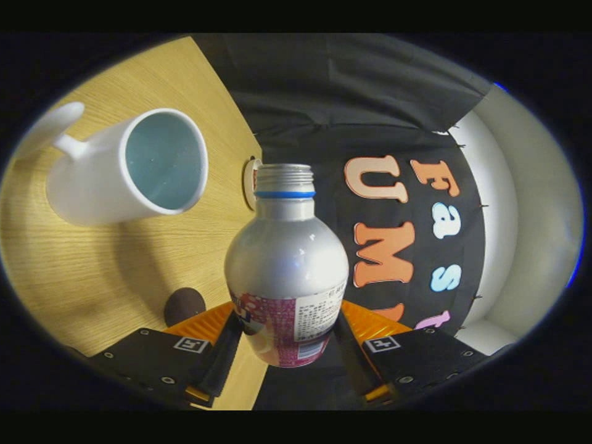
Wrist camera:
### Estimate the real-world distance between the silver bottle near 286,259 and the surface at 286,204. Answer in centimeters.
2.9cm.

